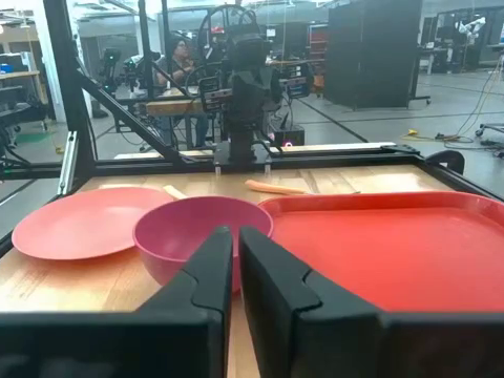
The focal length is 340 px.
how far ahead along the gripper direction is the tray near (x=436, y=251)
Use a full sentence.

In the pointing direction, the distance still to close between the jaws and the tray near (x=436, y=251) is 27 centimeters.

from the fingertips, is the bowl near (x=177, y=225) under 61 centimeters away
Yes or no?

Yes.

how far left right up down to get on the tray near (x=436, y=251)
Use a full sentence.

The horizontal and vertical correction to target the tray near (x=436, y=251) is 27 centimeters to the right and 17 centimeters down.

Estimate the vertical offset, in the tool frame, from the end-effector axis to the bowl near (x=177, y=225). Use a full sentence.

The gripper's vertical error to the bowl near (x=177, y=225), expressed in its own frame, is 14 centimeters down.

